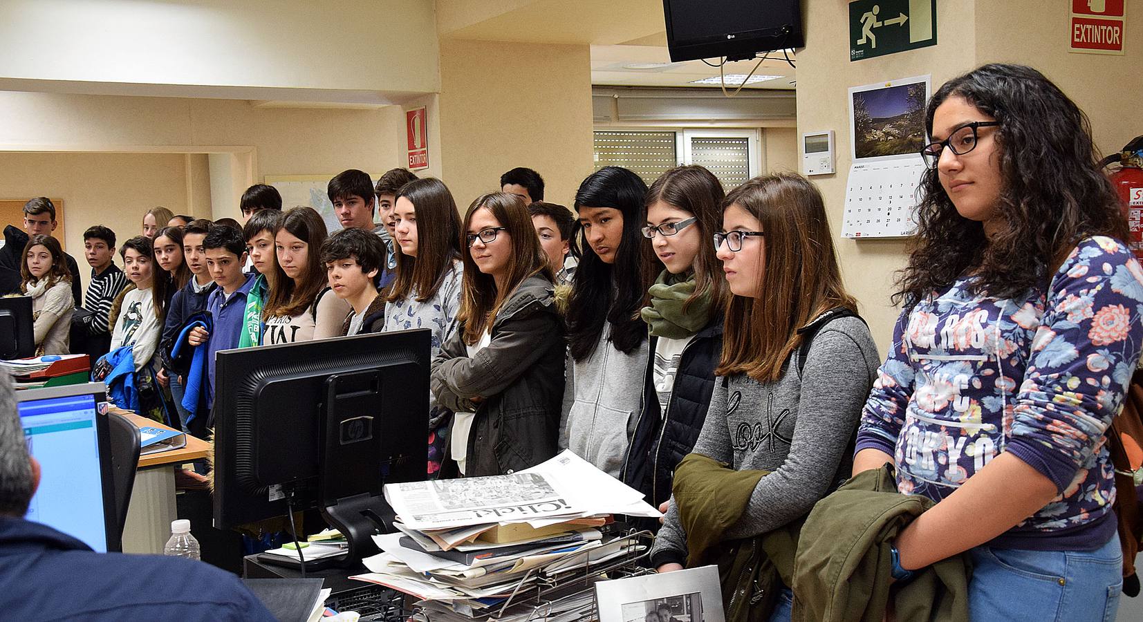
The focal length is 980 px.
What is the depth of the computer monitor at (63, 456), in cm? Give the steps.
Endpoints: (82, 384), (98, 551)
Real size: about 25.9 cm
Apparent size = sqrt((98 - 82)^2 + (551 - 384)^2) = 168 px
Depth = focal length * real size / apparent size = 980 * 25.9 / 168 = 151.1 cm
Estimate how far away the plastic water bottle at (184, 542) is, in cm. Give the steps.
Endpoints: (183, 518), (183, 557)
Real size: about 7.3 cm
Apparent size = 557 - 518 = 39 px
Depth = focal length * real size / apparent size = 980 * 7.3 / 39 = 183.4 cm
